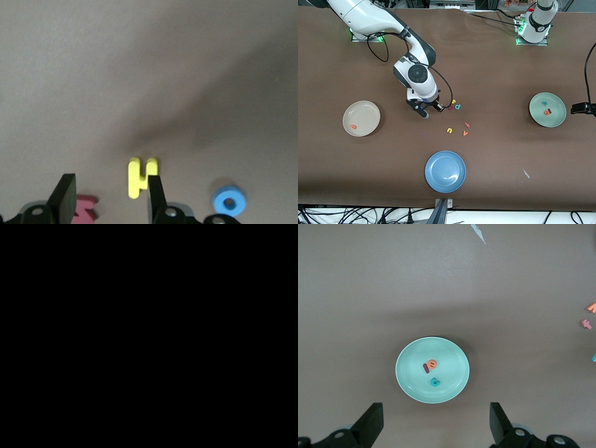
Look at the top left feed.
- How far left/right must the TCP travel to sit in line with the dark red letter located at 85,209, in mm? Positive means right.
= -27
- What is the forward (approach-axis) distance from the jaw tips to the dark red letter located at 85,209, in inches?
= 2.4
